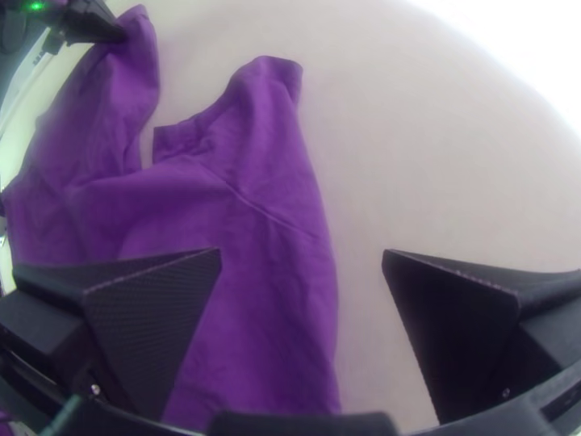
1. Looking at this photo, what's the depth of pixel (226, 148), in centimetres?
20.1 centimetres
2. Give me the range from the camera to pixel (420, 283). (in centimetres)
8.0 centimetres
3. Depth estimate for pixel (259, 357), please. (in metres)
0.175 metres
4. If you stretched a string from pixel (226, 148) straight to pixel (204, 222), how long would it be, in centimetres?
5.8 centimetres
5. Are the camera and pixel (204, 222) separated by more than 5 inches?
yes
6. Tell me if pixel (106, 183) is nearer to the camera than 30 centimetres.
yes
